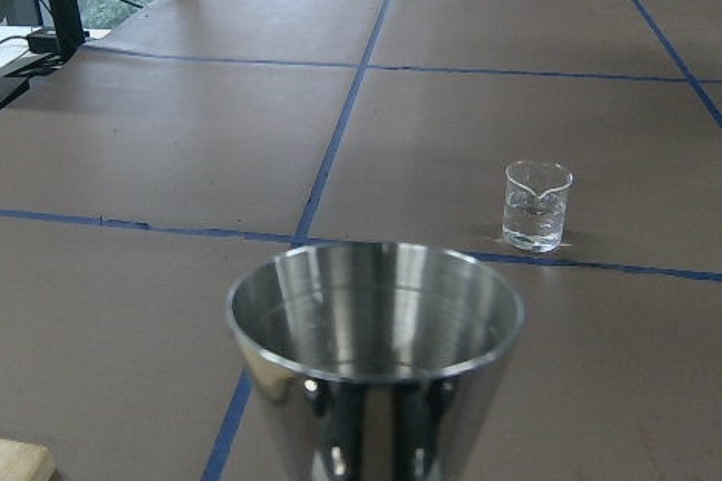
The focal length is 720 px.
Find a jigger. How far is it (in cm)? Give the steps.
Pixel: (390, 435)
Opposite edges: (254, 385), (497, 385)
Span in pixels = 497 - 254 = 243 px
Physical span: about 7.1 cm
Depth = focal length * physical span / span in pixels = 720 * 7.1 / 243 = 21.0 cm
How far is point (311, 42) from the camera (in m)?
1.024
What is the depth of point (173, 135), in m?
0.771
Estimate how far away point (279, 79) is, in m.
0.902
